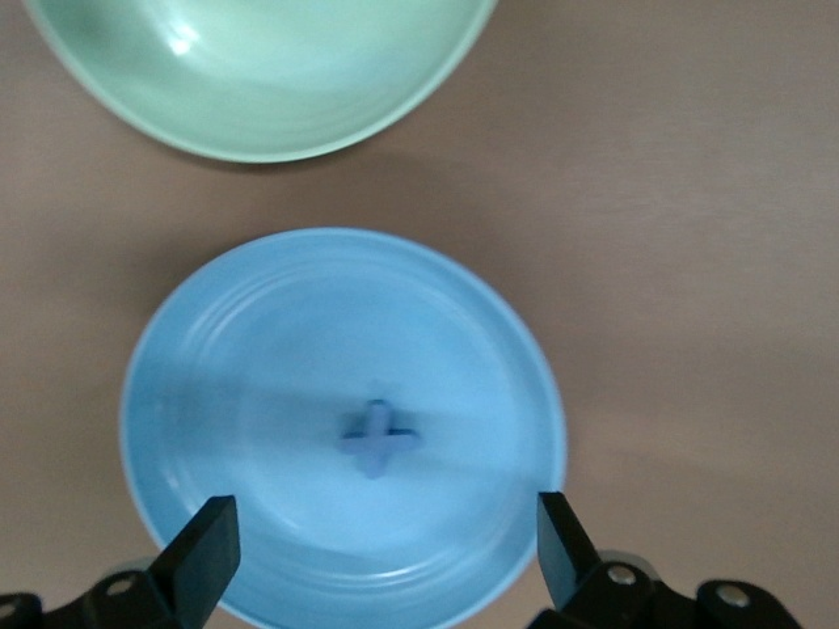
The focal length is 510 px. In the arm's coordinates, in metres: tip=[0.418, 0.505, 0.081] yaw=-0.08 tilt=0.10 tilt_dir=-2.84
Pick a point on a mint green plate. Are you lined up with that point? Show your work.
Mint green plate: pixel (226, 79)
Spot straight below the gripper: (413, 416)
Gap right in the image ≈ -0.083 m
Gap up in the image ≈ 0.157 m
Image right, in the arm's axes = (cos(yaw), sin(yaw)) = (cos(-0.08), sin(-0.08)) = (0.997, -0.080)
Image up, in the arm's axes = (-sin(yaw), cos(yaw)) = (0.080, 0.997)
Move = gap right * image right + gap up * image up = -0.083 * (0.997, -0.080) + 0.157 * (0.080, 0.997) = (-0.070, 0.163) m
Goal = tip + move = (0.418, 0.505) + (-0.070, 0.163) = (0.348, 0.668) m
Length of the move = sqrt((-0.070)^2 + 0.163^2) = 0.177 m
Lined up (within 0.02 m)? 0.177 >= 0.02, so no
